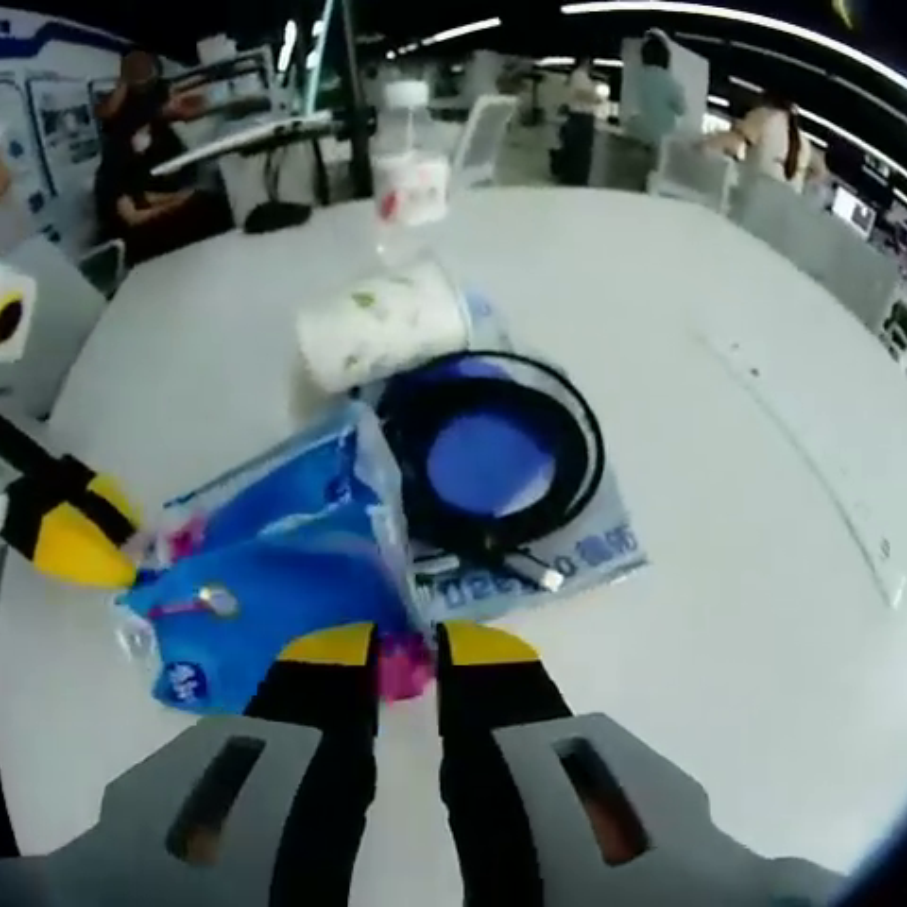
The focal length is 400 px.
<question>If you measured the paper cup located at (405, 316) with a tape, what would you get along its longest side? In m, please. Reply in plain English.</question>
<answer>0.085 metres or so.</answer>
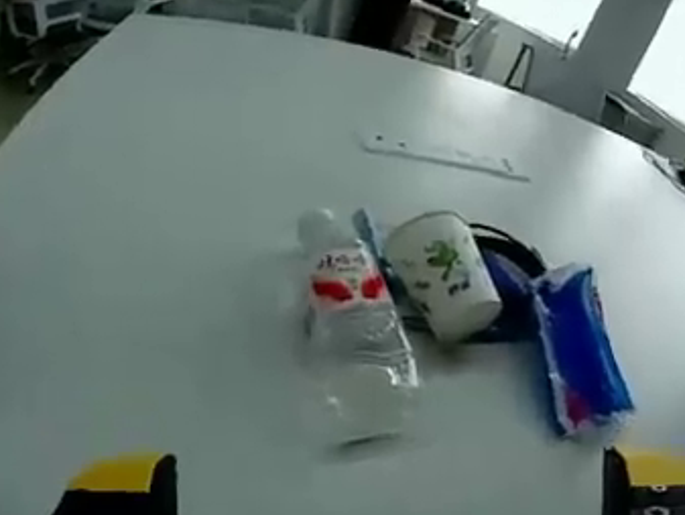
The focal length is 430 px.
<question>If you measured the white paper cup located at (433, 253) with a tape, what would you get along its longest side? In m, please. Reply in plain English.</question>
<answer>0.093 metres or so.</answer>
